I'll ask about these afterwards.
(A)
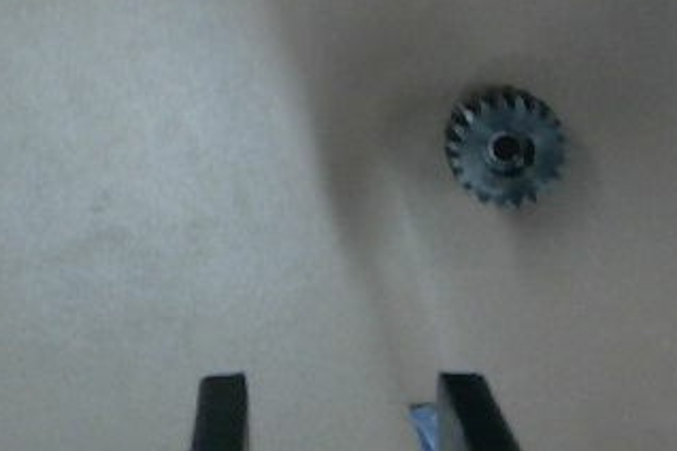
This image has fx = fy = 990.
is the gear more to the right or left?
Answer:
Right.
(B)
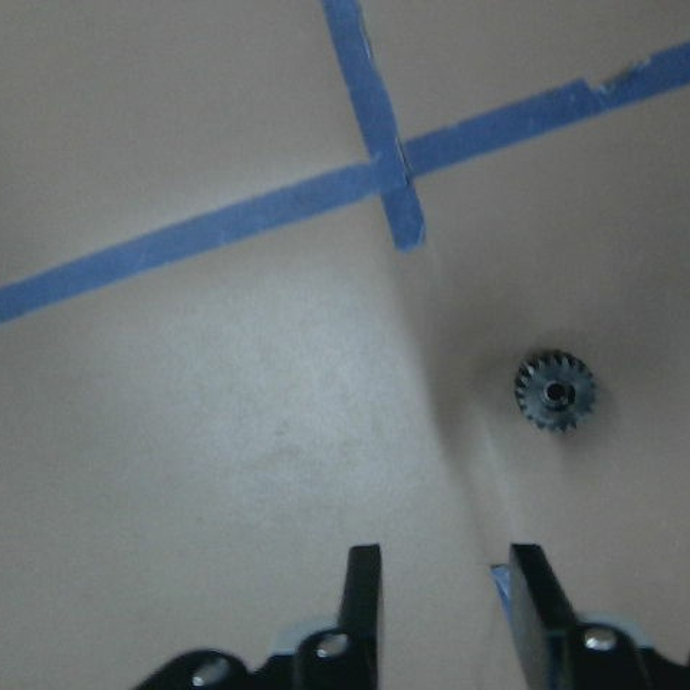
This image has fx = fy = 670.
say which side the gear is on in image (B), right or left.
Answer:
Right.
